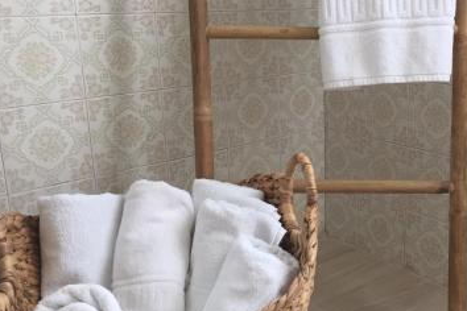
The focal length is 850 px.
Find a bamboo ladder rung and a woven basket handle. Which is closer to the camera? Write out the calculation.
Bamboo ladder rung: at (267, 33), depth ≈ 153.8 cm
Woven basket handle: at (310, 219), depth ≈ 131.7 cm
Compare the depths: 131.7 < 153.8
Closer: woven basket handle
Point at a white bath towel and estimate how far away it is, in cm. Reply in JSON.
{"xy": [155, 262], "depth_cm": 133.8}
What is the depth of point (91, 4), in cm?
156.3
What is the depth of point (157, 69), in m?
1.67
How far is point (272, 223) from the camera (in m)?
1.35
